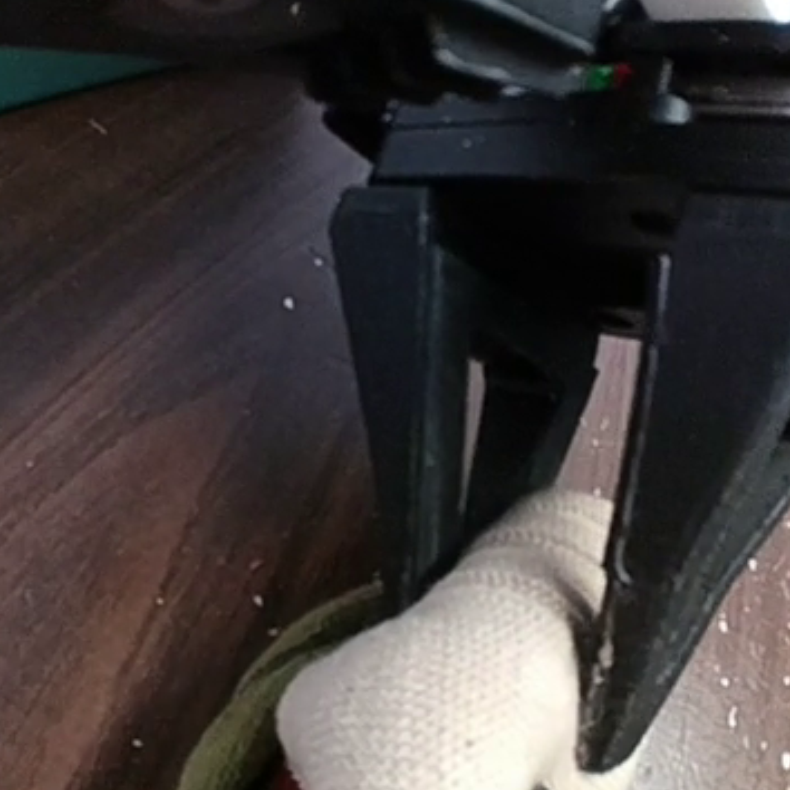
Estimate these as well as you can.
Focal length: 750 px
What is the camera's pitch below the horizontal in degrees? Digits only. 44
